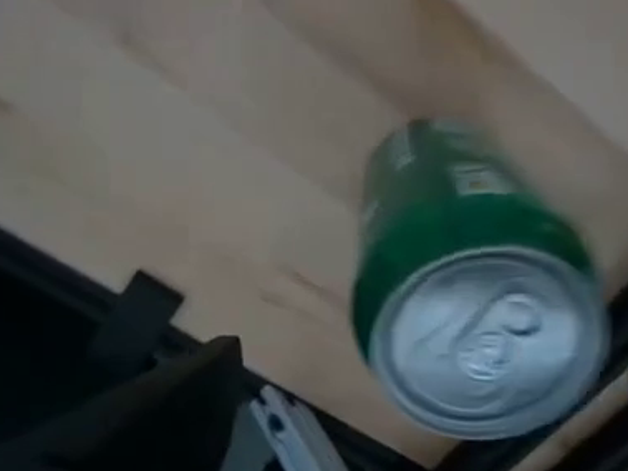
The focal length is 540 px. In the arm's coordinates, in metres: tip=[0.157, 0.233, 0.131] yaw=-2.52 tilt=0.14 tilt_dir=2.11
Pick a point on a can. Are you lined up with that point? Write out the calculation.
Can: at (479, 309)
Where the gripper would land: (426, 314)
Offset right in the picture ≈ 0.012 m
Offset up in the picture ≈ 0.001 m
Picture right, in the arm's axes = (cos(yaw), sin(yaw)) = (cos(-2.52), sin(-2.52)) = (-0.813, -0.582)
Picture up, in the arm's axes = (-sin(yaw), cos(yaw)) = (0.582, -0.813)
Move = offset right * picture right + offset up * picture up = 0.012 * (-0.813, -0.582) + 0.001 * (0.582, -0.813) = (-0.009, -0.008) m
New position = tip + move = (0.157, 0.233) + (-0.009, -0.008) = (0.148, 0.225) m
Length of the move = sqrt((-0.009)^2 + (-0.008)^2) = 0.012 m
Lined up (within 0.02 m)? 0.012 < 0.02, so yes
